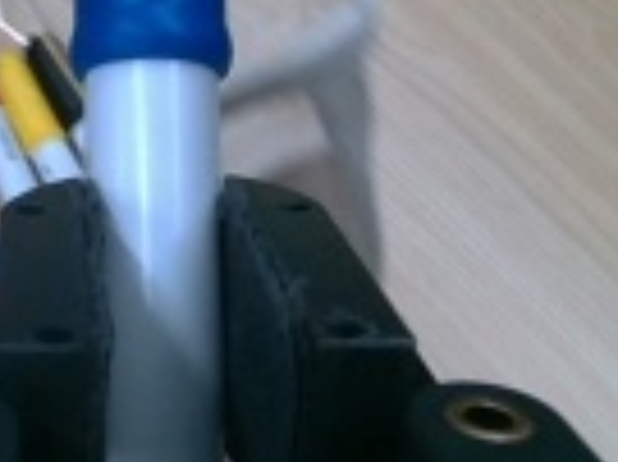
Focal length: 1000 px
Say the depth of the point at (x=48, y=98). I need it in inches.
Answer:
14.8
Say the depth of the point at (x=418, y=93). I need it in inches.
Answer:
16.6
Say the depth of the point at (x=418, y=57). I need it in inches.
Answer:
16.9
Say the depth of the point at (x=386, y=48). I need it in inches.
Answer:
16.9
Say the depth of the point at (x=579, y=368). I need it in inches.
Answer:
15.3
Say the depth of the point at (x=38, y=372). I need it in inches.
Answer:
2.9
